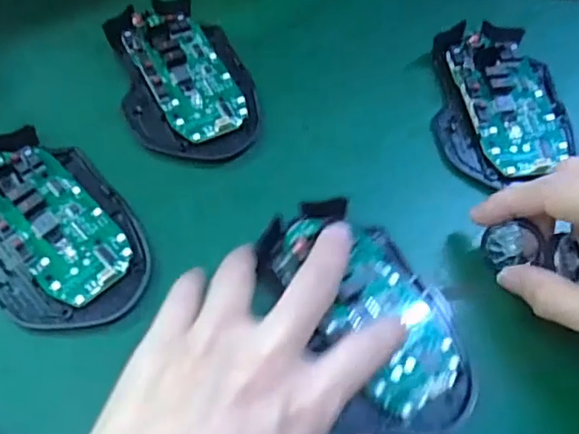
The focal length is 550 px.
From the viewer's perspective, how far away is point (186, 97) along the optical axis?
1.001 ft

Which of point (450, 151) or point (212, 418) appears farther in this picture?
point (450, 151)

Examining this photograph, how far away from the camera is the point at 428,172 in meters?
0.308

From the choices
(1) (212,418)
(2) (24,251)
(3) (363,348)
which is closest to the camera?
(1) (212,418)

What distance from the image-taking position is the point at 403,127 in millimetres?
321

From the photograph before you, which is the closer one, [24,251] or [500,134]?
[24,251]

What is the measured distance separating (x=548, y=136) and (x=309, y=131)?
129mm

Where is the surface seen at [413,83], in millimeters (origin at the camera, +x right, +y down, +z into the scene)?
(72, -79, 339)

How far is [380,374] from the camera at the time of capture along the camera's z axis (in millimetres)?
241

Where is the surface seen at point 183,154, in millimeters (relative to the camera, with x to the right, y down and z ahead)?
(-57, -34, 295)

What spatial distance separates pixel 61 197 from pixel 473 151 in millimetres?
218

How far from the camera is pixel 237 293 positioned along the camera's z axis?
0.219 metres

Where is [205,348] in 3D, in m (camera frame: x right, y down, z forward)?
(-0.028, 0.045, 0.184)

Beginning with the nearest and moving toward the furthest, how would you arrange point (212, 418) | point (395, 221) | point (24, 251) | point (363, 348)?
point (212, 418), point (363, 348), point (24, 251), point (395, 221)

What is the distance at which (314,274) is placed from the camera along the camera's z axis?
221 millimetres

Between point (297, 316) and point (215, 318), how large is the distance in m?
0.030

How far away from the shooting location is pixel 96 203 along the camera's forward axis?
0.269 m

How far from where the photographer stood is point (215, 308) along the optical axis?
0.208 meters

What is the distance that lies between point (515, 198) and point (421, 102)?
0.320ft

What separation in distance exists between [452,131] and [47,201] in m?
0.220

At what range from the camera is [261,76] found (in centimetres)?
32.6

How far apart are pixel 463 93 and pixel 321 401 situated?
0.213 m

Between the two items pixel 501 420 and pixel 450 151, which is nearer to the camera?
pixel 501 420
